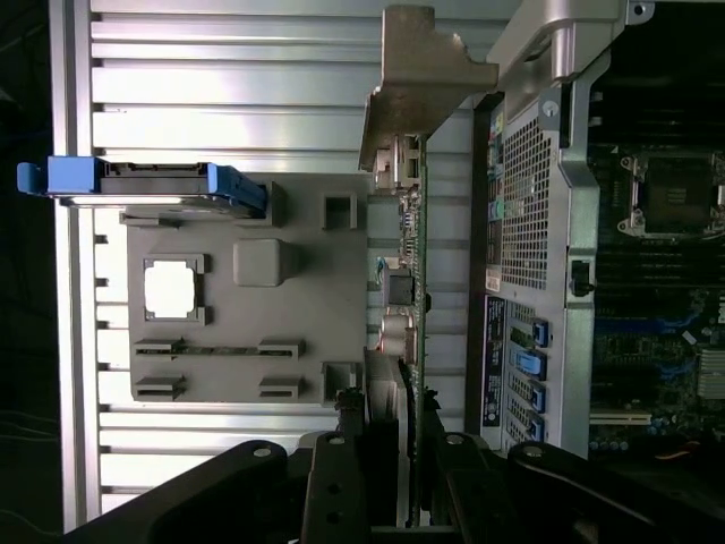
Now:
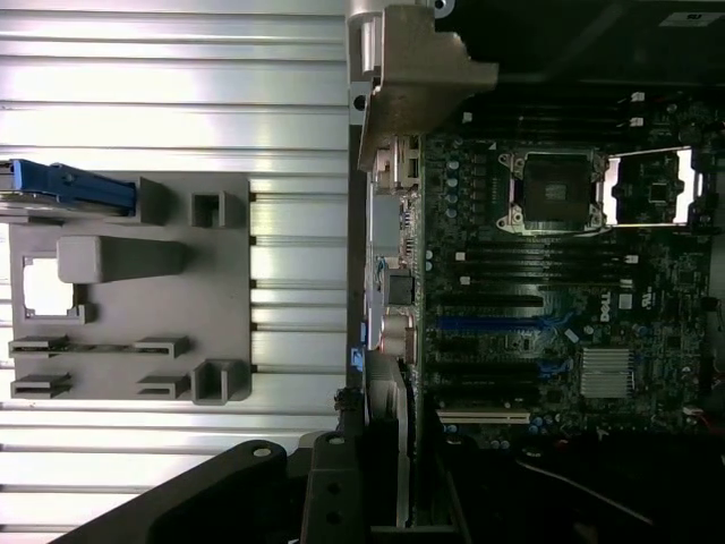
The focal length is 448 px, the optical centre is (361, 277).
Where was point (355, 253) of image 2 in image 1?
[477, 255]
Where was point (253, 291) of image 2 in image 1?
[369, 294]
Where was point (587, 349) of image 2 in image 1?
[706, 351]
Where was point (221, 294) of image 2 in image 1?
[339, 296]
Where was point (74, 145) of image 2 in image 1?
[190, 147]
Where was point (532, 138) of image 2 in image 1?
[655, 142]
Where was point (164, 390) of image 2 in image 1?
[286, 392]
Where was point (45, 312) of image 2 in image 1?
[165, 314]
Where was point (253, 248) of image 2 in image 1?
[369, 251]
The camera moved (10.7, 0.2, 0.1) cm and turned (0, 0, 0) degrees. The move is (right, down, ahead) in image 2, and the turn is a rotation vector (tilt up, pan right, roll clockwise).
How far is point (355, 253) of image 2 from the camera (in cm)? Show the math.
In image 1: (477, 255)
Lens distortion: small
Corrected for the turn = (477, 255) rotated by (0, 0, 0) degrees = (477, 255)
Disparity in x = 477 - 355 = 122 px
Pixels from centre = 477 - 361 = 116 px
Depth = (focal length * move right - pixels from centre * move ahead) / disparity = (448 * 10.7 - 116 * 0.1) / 122 = (4793.6 - 11.6) / 122 = 4782 / 122 = 39.2 cm
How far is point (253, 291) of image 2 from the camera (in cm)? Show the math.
In image 1: (369, 294)
Lens distortion: small
Corrected for the turn = (369, 294) rotated by (0, 0, 0) degrees = (369, 294)
Disparity in x = 369 - 253 = 116 px
Pixels from centre = 369 - 361 = 8 px
Depth = (focal length * move right - pixels from centre * move ahead) / disparity = (448 * 10.7 - 8 * 0.1) / 116 = (4793.6 - 0.8) / 116 = 4792.8 / 116 = 41.3 cm
